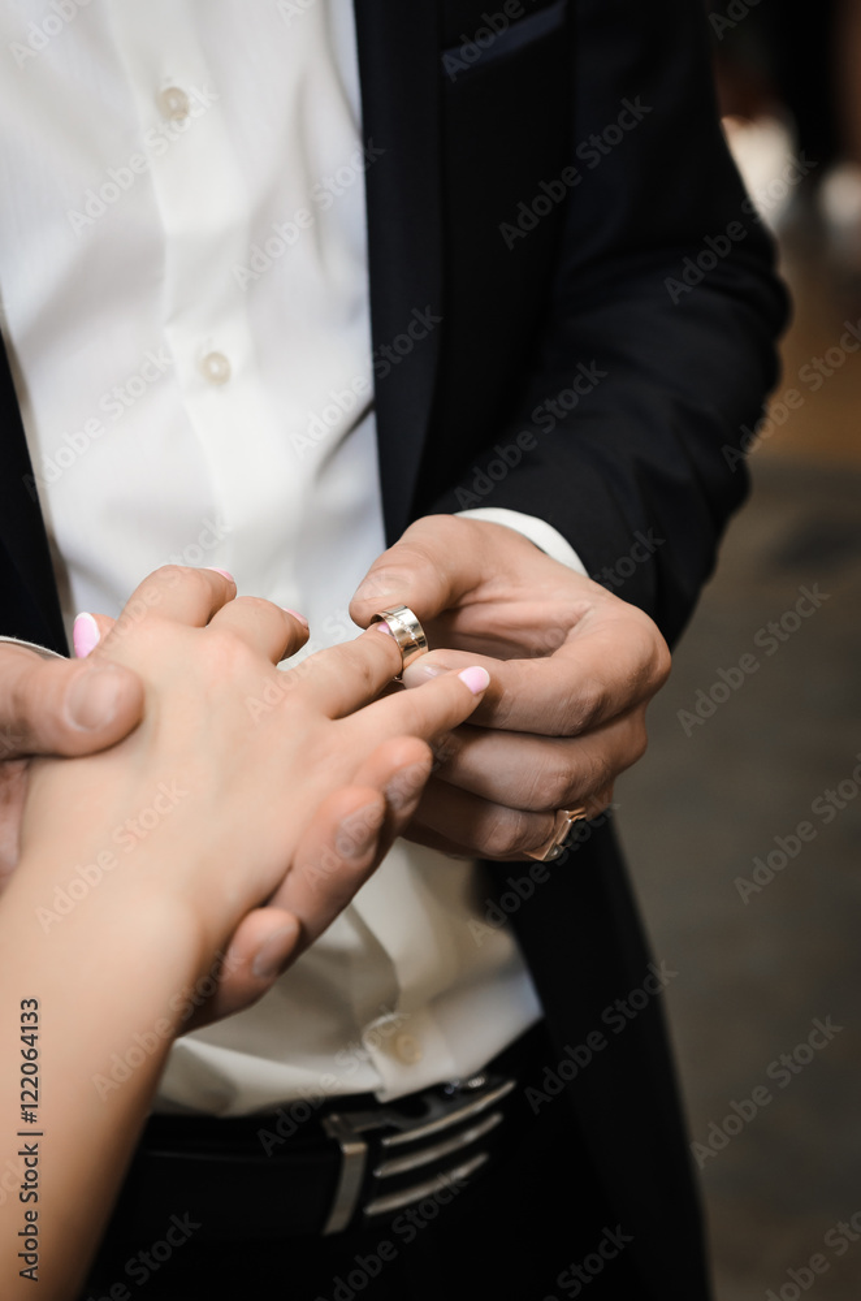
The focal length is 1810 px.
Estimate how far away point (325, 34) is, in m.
0.51
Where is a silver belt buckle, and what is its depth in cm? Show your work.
Location: (414, 1146)
Opposite edges: (323, 1230), (515, 1086)
Size in pixels = √((515 − 323)² + (1230 − 1086)²) = 240 px
Real size ≈ 7.0 cm
Distance from the camera = focal length × real size / size in pixels = 1810 × 7.0 / 240 = 52.8 cm
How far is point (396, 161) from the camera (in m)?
0.50
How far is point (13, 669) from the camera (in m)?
0.41
